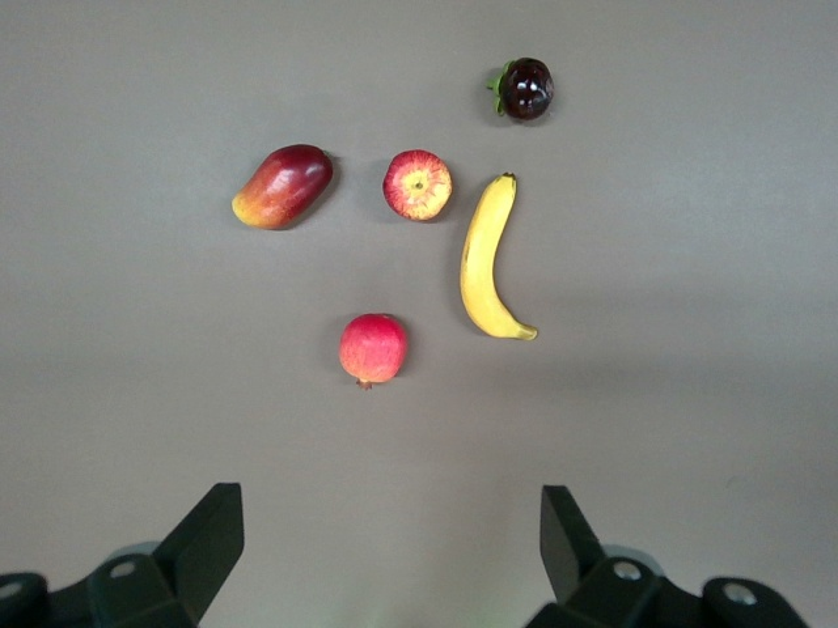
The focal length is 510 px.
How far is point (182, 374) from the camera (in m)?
0.642
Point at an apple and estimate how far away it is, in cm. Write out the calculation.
Pixel: (417, 179)
Edge pixels: (402, 214), (432, 154)
Span in pixels = sqrt((432 - 402)^2 + (214 - 154)^2) = 67 px
Real span: about 7.0 cm
Distance from the camera = focal length * real span / span in pixels = 510 * 7.0 / 67 = 53.3 cm
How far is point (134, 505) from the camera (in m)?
0.677
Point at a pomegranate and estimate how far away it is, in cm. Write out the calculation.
Pixel: (373, 340)
Edge pixels: (347, 372), (400, 323)
Span in pixels = sqrt((400 - 347)^2 + (372 - 323)^2) = 72 px
Real span: about 8.1 cm
Distance from the camera = focal length * real span / span in pixels = 510 * 8.1 / 72 = 57.4 cm
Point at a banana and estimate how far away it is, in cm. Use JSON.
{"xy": [487, 310], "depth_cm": 57.7}
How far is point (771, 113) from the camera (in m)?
0.563
